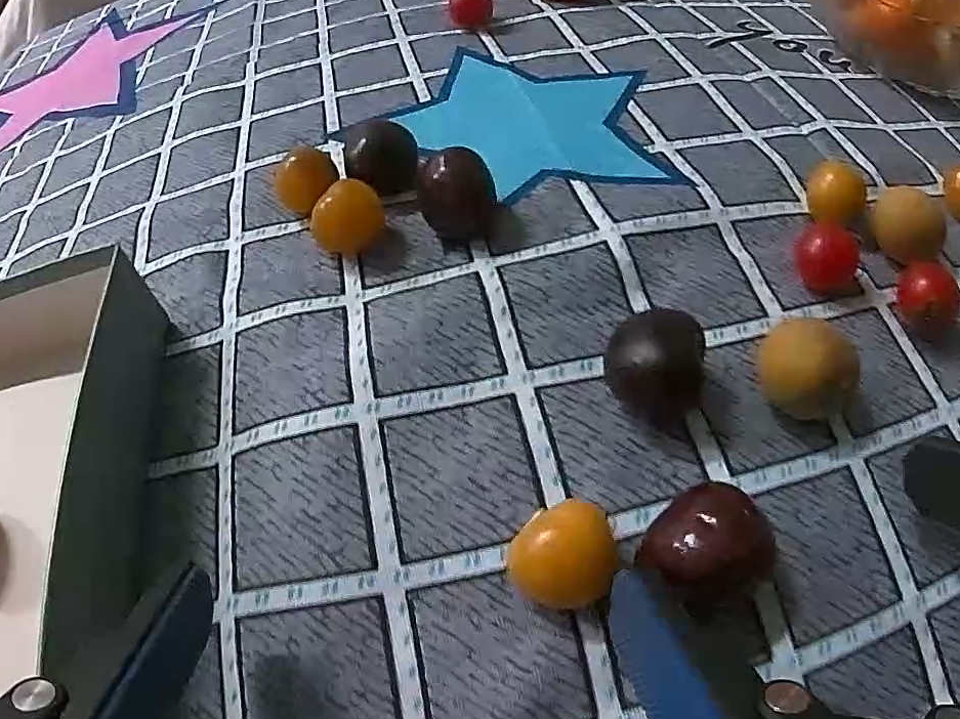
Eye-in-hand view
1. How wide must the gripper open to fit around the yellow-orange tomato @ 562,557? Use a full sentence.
For the yellow-orange tomato @ 562,557, the width is 2.1 cm.
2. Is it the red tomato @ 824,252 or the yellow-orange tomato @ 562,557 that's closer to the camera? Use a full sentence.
Between the red tomato @ 824,252 and the yellow-orange tomato @ 562,557, the one that comes first in depth is the yellow-orange tomato.
